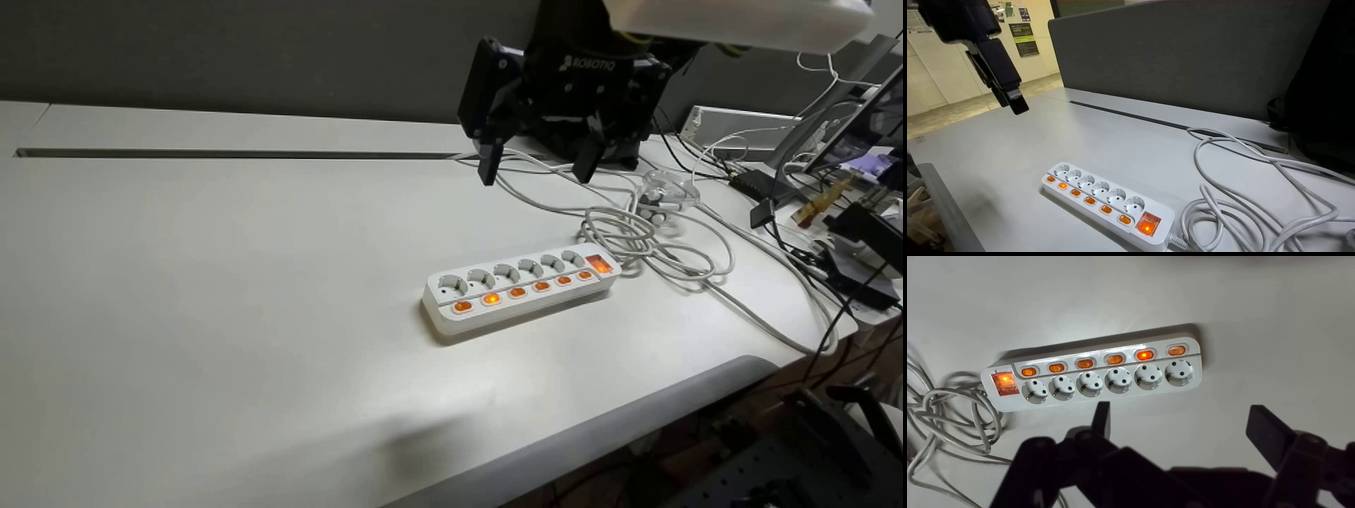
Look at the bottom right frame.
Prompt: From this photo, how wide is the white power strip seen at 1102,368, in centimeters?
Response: 7.8 cm

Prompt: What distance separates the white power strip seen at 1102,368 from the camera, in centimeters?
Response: 35.2 cm

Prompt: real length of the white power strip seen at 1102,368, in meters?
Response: 0.310 m

